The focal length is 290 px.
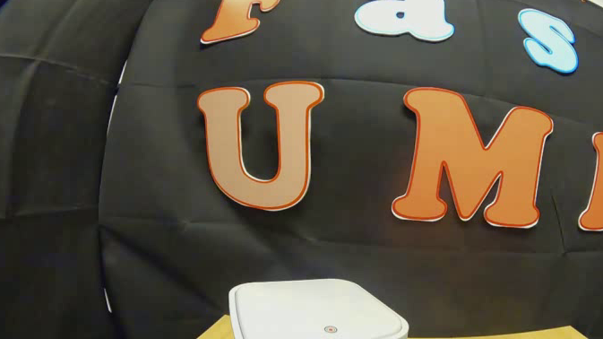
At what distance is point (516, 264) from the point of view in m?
0.52

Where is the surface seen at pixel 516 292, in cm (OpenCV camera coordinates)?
(55.6, 35.1, 52.7)

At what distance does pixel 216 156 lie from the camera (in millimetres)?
672

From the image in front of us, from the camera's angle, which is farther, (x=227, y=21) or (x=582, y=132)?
(x=227, y=21)

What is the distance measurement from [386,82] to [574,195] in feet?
1.87

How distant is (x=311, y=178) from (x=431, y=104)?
12.38 inches

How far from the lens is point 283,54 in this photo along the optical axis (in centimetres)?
64.0

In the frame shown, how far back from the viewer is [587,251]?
1.510ft

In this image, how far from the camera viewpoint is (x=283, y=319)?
31.5 cm

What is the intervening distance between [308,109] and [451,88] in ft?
1.02

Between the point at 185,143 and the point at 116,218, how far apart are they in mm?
307

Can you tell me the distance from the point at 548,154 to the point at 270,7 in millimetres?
818

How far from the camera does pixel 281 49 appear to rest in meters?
0.64

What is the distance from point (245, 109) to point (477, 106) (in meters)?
0.51

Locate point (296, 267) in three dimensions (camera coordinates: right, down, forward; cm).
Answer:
(-1.8, 27.1, 66.7)

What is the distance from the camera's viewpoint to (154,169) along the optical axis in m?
0.68

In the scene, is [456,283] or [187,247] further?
[187,247]

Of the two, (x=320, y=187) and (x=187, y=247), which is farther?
(x=187, y=247)

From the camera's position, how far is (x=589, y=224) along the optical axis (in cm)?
45.7

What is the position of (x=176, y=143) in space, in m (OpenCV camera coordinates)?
(-0.322, -0.083, 0.688)

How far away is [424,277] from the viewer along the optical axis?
58.4cm
